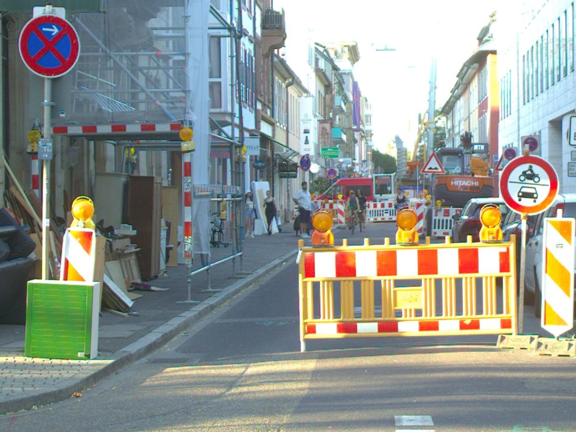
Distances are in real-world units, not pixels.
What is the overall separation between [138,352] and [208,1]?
10031 millimetres

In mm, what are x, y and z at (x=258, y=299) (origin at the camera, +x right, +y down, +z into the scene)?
(-440, 1250, 25390)

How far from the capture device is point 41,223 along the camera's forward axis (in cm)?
2211

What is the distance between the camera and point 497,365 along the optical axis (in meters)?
14.8

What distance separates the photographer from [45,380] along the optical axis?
13.7 m

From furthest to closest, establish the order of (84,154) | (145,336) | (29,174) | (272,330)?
(84,154) → (29,174) → (272,330) → (145,336)

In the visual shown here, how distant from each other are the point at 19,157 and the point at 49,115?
1.30m

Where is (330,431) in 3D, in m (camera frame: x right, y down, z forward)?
(0.28, 1.38, 10.77)

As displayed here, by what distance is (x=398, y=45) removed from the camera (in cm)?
6796

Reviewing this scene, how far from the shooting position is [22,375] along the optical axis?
553 inches

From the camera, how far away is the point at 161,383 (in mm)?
14011

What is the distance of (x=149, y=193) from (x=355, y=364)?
13237 mm

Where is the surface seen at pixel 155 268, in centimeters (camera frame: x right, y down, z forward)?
(-222, 88, 2808)

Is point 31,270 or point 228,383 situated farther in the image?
point 31,270

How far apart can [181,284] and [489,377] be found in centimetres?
1386

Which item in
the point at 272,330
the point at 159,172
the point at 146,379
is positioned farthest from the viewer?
the point at 159,172

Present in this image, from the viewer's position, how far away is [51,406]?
12485 mm

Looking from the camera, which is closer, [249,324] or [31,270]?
[31,270]

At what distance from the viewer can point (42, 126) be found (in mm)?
23775

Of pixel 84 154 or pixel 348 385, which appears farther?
pixel 84 154

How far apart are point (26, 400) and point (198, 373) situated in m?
2.85

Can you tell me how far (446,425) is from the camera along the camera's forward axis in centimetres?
1098

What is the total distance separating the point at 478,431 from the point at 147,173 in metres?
18.4
